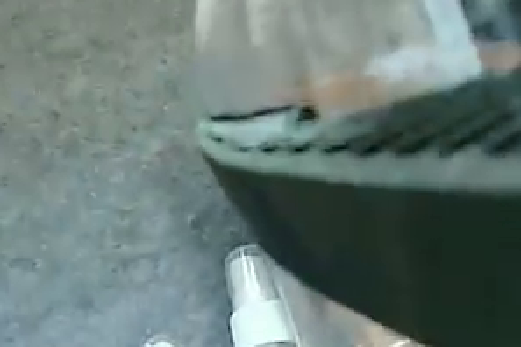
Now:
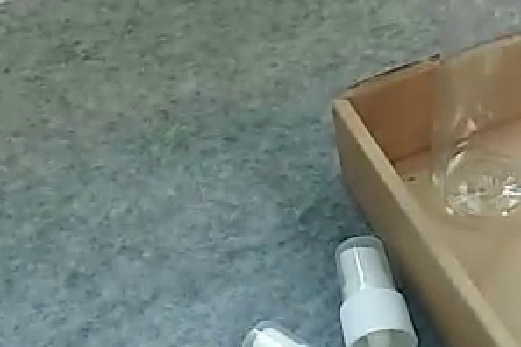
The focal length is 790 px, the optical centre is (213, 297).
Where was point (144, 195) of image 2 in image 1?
[36, 202]
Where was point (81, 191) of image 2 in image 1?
out of view
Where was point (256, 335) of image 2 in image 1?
out of view
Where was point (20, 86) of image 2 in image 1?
out of view
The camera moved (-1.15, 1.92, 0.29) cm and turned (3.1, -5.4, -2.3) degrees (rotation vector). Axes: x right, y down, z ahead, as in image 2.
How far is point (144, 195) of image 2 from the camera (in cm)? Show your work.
Match in image 1: (36, 202)
Lens distortion: small
With the camera's turn undone = (36, 202) rotated by (-3.1, 5.4, 2.3) degrees = (116, 241)
Disparity in y = 241 - 195 = 46 px
Pixels from centre = 241 - 297 = -56 px
Depth = (focal length * move down - pixels from centre * move ahead) / disparity = (790 * 1.92 - (-56) * 0.29) / 46 = (1516.8 - (-16.24)) / 46 = 1533.04 / 46 = 33.3 cm
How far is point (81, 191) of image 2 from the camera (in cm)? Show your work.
Match in image 1: out of view, so can't triangulate
Depth: about 33.5 cm
